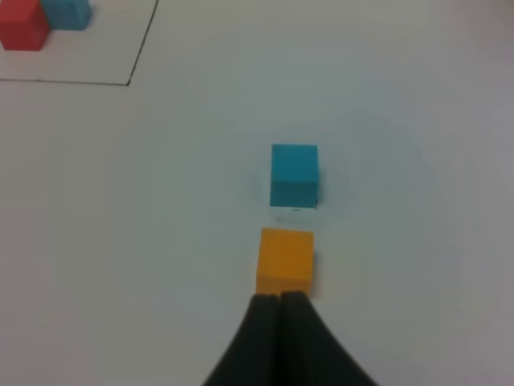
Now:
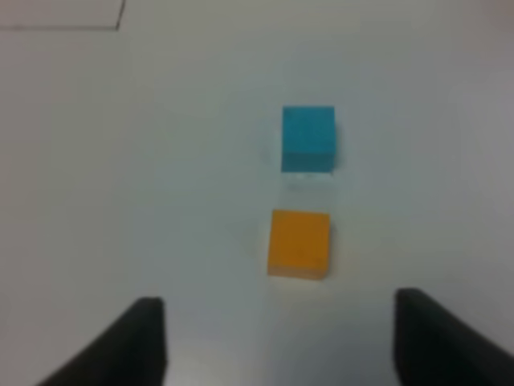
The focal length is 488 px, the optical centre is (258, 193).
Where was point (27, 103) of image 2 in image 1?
[40, 140]
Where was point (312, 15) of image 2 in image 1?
[299, 83]
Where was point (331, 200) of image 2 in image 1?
[315, 229]
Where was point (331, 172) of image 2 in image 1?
[315, 207]
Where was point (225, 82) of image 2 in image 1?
[221, 130]
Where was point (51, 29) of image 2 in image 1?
[68, 84]
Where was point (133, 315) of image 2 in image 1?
on the gripper
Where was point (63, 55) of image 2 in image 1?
[77, 105]
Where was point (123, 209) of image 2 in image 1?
[120, 230]
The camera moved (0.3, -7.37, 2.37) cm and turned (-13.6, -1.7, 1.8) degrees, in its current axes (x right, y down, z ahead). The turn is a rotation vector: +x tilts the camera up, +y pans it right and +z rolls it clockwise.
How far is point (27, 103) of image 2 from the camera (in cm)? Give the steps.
In image 1: (40, 140)
Lens distortion: small
With the camera's turn undone = (40, 140) rotated by (13.6, 1.7, -1.8) degrees = (42, 26)
Parallax in y = 26 - 103 = -77 px
Pixels from centre = 26 - 193 = -167 px
Depth = (focal length * move down - pixels from centre * move ahead) / parallax = (488 * (-7.37) - (-167) * 2.37) / (-77) = (-3596.56 - (-395.79)) / (-77) = -3200.77 / (-77) = 41.6 cm
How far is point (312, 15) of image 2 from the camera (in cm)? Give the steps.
In image 1: (299, 83)
Lens distortion: small
With the camera's turn undone = (299, 83) rotated by (13.6, 1.7, -1.8) degrees = (312, -50)
Parallax in y = -50 - 15 = -65 px
Pixels from centre = -50 - 193 = -243 px
Depth = (focal length * move down - pixels from centre * move ahead) / parallax = (488 * (-7.37) - (-243) * 2.37) / (-65) = (-3596.56 - (-575.91)) / (-65) = -3020.65 / (-65) = 46.5 cm
